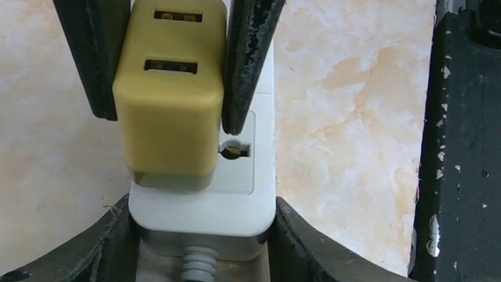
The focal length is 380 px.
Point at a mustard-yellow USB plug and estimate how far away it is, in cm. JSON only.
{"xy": [168, 85], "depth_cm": 8.3}
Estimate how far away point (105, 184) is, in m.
0.158
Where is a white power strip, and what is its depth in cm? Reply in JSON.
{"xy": [219, 218], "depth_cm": 11.9}
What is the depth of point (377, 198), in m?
0.163
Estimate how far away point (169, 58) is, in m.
0.087
